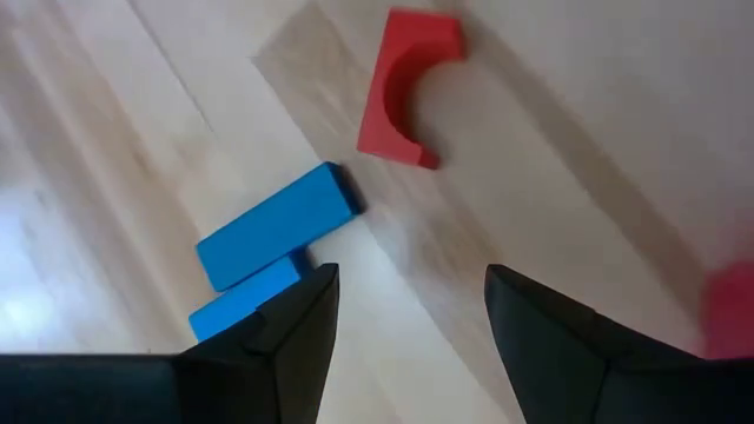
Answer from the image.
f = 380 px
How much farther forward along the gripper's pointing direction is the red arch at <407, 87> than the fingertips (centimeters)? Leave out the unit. 9.1
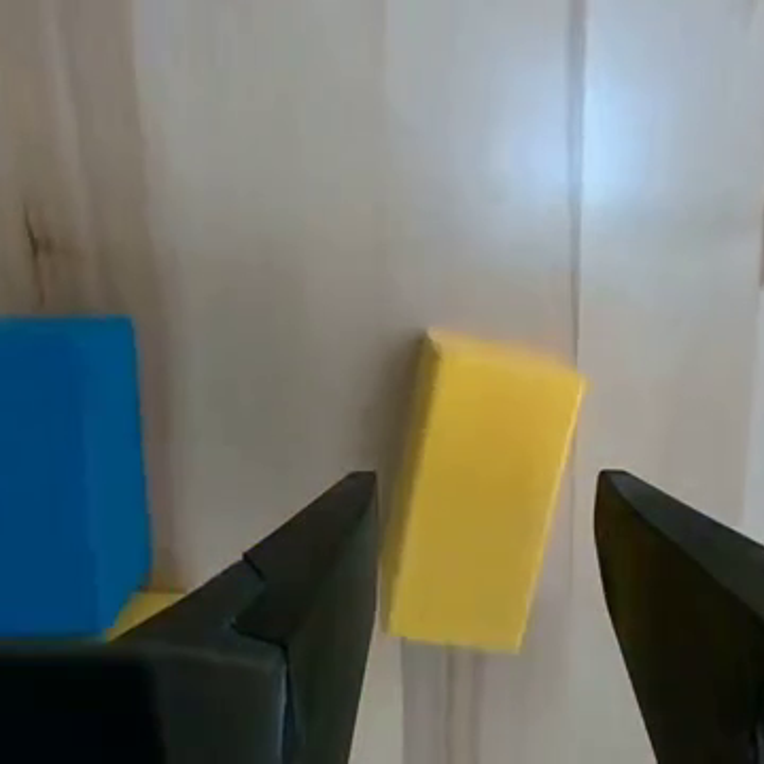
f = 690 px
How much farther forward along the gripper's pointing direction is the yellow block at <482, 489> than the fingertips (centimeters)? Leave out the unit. 2.1
